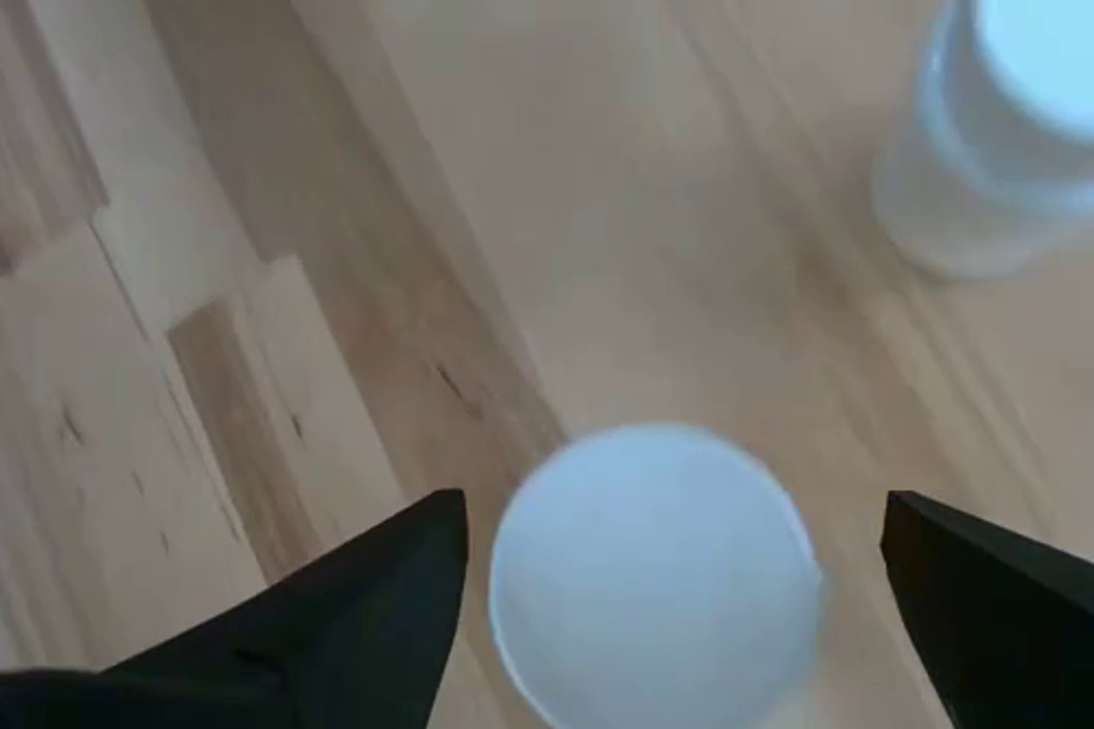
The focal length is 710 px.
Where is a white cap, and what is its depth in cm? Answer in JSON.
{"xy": [657, 596], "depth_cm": 8.6}
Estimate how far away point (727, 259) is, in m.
0.159
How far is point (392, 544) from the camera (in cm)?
8.5
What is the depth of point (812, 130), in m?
0.157
